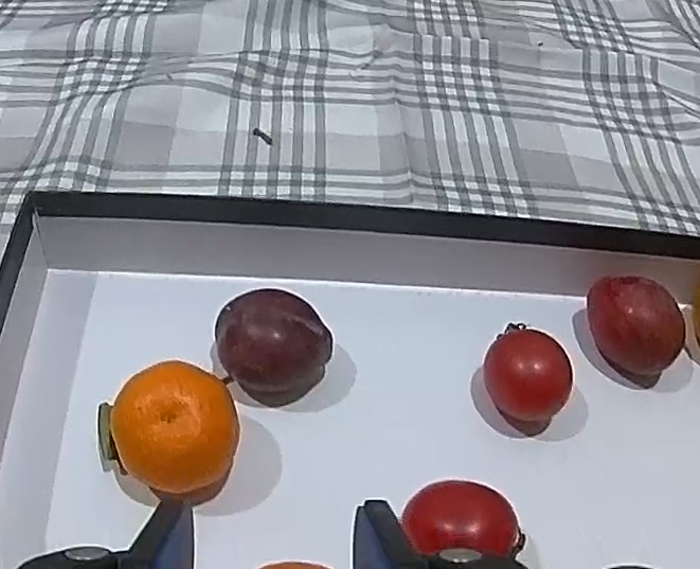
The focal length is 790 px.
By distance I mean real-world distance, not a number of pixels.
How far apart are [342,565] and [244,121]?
0.23m

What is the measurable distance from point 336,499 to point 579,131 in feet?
0.82

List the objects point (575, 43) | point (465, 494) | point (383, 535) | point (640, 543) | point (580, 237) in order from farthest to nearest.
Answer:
1. point (575, 43)
2. point (580, 237)
3. point (640, 543)
4. point (465, 494)
5. point (383, 535)

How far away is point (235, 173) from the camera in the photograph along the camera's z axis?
0.36 meters

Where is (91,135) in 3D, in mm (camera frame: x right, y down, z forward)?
(-123, -74, 363)

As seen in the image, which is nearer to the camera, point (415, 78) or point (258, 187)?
point (258, 187)

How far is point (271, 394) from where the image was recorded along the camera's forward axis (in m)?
0.29

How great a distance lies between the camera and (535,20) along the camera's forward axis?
0.49 m

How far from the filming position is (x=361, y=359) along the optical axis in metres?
0.31

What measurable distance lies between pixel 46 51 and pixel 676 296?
35.8 cm

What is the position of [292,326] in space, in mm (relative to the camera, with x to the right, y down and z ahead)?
(-20, 15, 276)

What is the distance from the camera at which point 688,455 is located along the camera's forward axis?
296 mm

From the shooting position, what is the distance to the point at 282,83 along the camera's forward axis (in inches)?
16.29

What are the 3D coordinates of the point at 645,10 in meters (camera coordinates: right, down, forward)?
(0.210, -0.194, 0.506)

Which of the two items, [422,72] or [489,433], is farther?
[422,72]

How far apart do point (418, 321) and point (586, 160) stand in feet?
0.47

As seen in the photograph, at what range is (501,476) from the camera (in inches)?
11.05

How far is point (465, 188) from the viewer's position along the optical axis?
0.37 meters

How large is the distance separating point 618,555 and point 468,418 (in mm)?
78

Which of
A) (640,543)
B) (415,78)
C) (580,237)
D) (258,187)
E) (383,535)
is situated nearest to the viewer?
(383,535)

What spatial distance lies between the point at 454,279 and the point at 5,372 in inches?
7.27

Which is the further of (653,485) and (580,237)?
(580,237)

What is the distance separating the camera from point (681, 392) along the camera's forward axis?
0.32 meters
